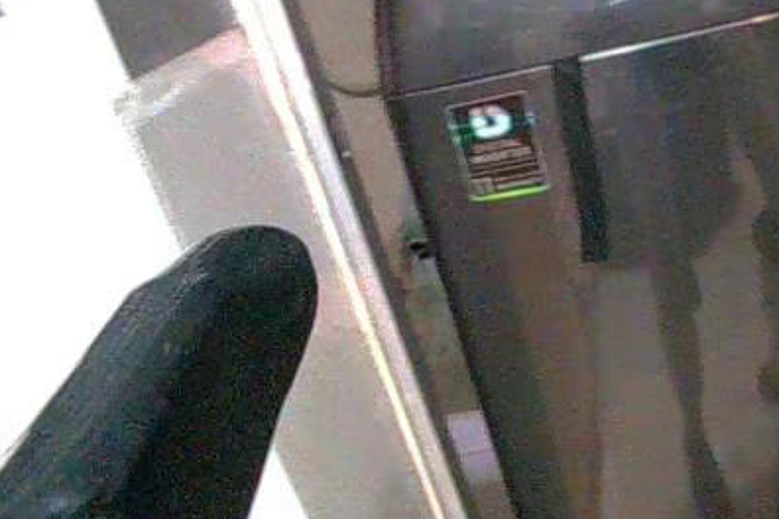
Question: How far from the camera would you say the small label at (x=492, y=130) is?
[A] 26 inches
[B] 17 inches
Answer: [B]

